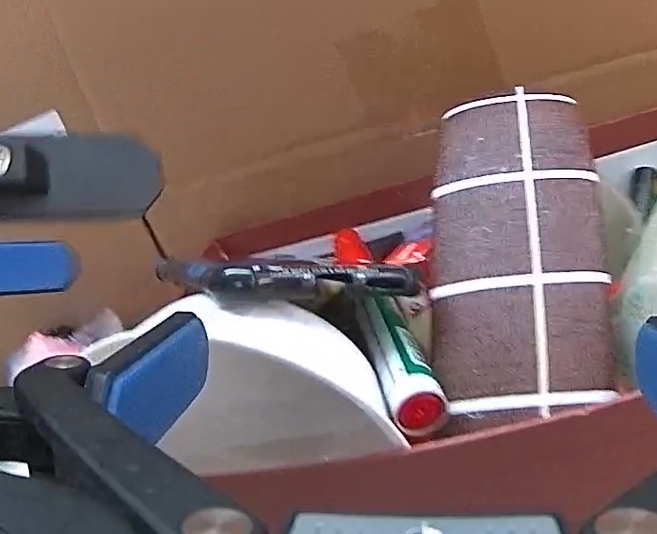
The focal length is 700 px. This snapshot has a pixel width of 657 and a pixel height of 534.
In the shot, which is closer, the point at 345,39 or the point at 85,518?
the point at 85,518

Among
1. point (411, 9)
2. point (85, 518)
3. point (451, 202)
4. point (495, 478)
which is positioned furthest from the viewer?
point (411, 9)

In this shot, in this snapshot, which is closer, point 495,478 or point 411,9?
point 495,478

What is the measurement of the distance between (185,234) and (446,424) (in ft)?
0.696

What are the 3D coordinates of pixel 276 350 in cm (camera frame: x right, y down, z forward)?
(-1.5, 2.4, 20.4)

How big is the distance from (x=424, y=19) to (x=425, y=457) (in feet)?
0.669

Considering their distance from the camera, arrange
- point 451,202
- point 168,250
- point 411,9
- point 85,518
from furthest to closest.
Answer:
point 168,250 → point 411,9 → point 451,202 → point 85,518

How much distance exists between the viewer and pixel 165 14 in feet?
1.053

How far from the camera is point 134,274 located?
0.401 meters

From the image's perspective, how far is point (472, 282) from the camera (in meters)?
0.232

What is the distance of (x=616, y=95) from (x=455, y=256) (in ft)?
0.480

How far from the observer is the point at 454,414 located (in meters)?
0.216

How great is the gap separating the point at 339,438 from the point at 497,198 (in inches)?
3.97

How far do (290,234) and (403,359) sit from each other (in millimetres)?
166

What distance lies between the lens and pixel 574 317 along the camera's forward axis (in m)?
0.219

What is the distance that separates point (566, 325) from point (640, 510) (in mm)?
164

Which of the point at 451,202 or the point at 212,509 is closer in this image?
the point at 212,509

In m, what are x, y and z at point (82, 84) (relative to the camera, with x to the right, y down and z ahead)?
(-0.131, -0.091, 0.345)

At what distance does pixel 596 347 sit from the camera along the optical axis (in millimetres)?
216

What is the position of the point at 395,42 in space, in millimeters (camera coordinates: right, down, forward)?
(30, -104, 316)

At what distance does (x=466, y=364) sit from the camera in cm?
22.2

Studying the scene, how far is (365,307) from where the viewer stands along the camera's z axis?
23.9 cm

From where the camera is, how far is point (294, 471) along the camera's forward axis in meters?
0.204
